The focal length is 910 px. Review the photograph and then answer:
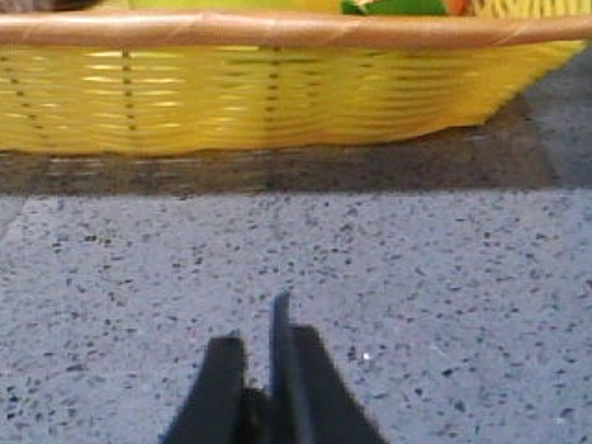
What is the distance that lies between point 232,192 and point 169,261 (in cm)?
4.2

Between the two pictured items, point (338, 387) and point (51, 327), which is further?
point (51, 327)

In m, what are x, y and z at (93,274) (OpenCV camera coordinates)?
(-0.060, 0.015, 0.270)

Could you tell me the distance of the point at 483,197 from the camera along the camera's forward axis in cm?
29.6

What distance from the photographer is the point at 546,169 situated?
1.015 ft

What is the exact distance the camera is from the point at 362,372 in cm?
23.1

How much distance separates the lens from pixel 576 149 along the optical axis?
0.319 m

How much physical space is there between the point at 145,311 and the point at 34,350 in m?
0.031

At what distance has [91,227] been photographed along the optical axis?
0.954 feet

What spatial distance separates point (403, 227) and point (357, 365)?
6.3 centimetres

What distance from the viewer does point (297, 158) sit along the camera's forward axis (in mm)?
323

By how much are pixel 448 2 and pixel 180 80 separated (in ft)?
0.475

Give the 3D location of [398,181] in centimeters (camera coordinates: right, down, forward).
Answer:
(3.4, -1.4, 30.7)

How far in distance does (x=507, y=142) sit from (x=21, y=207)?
0.170 metres

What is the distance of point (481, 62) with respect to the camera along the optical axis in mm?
283

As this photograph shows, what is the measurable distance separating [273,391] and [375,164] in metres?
0.223

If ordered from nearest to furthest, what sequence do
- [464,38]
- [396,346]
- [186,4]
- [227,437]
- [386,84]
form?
[227,437] < [396,346] < [464,38] < [386,84] < [186,4]

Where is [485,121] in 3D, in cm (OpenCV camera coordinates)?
(6.9, -3.7, 33.8)

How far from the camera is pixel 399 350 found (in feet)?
0.779

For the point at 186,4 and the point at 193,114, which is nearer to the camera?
the point at 193,114

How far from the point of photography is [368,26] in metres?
0.266

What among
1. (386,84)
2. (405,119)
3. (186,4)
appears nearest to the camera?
(386,84)
